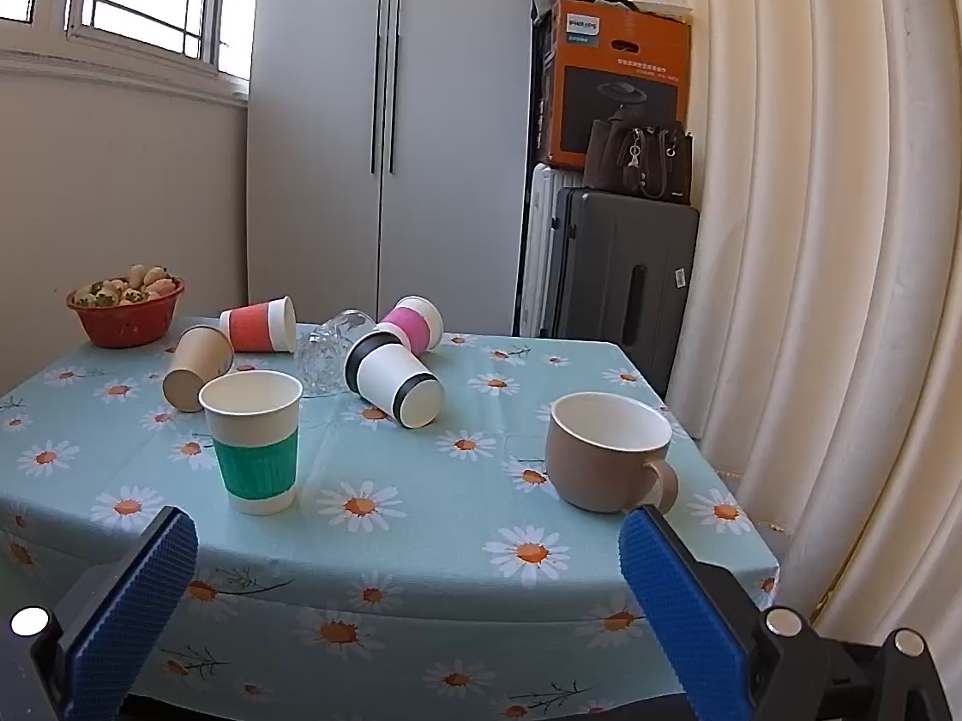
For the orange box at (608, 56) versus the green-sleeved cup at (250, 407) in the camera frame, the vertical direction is up.
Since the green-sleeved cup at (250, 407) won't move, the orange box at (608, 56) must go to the left in the image to meet it.
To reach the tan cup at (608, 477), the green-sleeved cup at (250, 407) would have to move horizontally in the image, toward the right.
